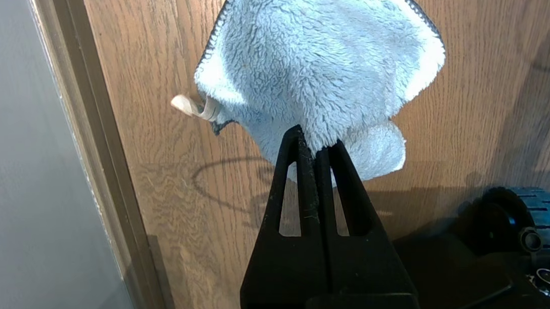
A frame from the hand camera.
Which is at a greater distance from the camera, the pale blue cloth near <322, 51> or the spot at pixel <164, 187>?
Answer: the spot at pixel <164, 187>
Please compare the spot at pixel <174, 287> and the spot at pixel <464, 229> and say which is nearer to the camera.
Answer: the spot at pixel <464, 229>
Need depth of the spot at pixel <425, 104> from the camera.
Answer: approx. 18.3 inches
Estimate how far from the lens the spot at pixel <499, 19> is.
Answer: approx. 16.1 inches
distance from the spot at pixel <164, 187> to the spot at pixel <174, 287>?
Answer: approx. 9.3 inches
Let me know the depth of the spot at pixel <238, 78>.
Answer: approx. 5.7 inches
Estimate, in the real 3D scene, the distance from the spot at pixel <460, 58> to the pale blue cloth near <322, 51>.
Answer: approx. 15.8 inches
